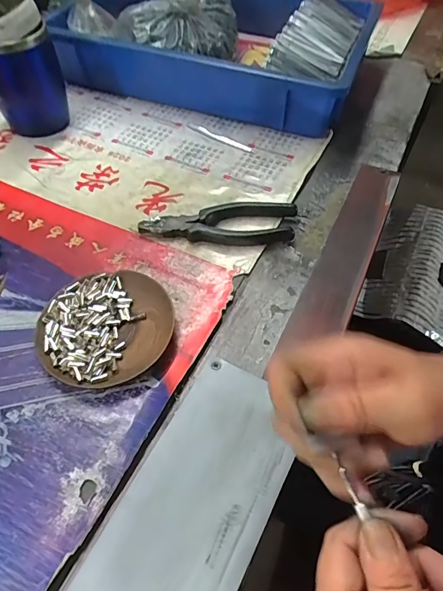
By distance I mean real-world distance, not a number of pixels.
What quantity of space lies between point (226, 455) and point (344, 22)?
0.608 m

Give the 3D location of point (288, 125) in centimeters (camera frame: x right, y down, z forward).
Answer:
(8.7, -22.0, 53.6)

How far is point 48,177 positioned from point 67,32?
0.696 ft

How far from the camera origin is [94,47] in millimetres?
537

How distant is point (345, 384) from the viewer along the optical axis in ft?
0.702

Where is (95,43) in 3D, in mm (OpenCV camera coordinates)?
(-160, -320, 533)

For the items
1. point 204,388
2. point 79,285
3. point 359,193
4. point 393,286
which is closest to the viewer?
point 204,388

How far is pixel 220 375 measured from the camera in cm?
33.2

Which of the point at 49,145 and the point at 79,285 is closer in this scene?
the point at 79,285

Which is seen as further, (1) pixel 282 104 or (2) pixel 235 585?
(1) pixel 282 104

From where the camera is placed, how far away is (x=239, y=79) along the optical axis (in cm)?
49.2

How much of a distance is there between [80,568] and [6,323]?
0.700 feet

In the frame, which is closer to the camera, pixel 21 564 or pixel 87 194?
pixel 21 564

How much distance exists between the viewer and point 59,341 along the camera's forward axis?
341mm

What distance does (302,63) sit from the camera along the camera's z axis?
509 millimetres

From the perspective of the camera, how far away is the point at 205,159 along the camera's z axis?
51.1 cm

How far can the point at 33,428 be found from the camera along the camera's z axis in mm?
312

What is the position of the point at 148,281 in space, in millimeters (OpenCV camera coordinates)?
(-67, -13, 376)

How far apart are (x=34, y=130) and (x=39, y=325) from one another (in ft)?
0.984

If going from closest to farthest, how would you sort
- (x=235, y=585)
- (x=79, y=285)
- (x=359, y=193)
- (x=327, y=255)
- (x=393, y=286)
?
(x=235, y=585)
(x=79, y=285)
(x=327, y=255)
(x=359, y=193)
(x=393, y=286)

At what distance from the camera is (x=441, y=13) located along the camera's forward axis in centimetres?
78.9

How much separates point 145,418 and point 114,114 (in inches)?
16.98

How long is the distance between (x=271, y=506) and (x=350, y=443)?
101mm
